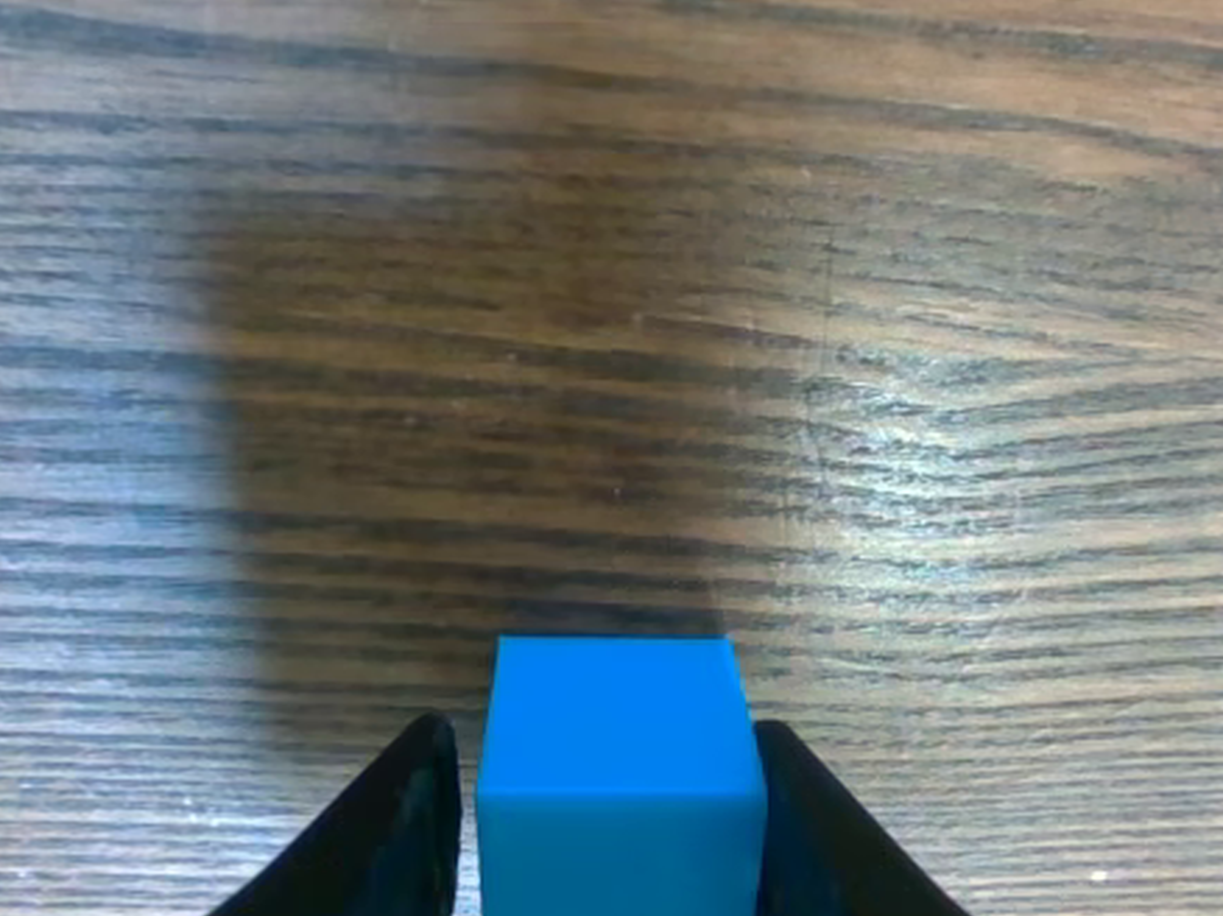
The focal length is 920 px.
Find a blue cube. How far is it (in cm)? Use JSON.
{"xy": [621, 788], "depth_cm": 7.9}
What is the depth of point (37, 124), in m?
0.08
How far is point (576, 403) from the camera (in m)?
0.09
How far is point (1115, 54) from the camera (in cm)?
8.4
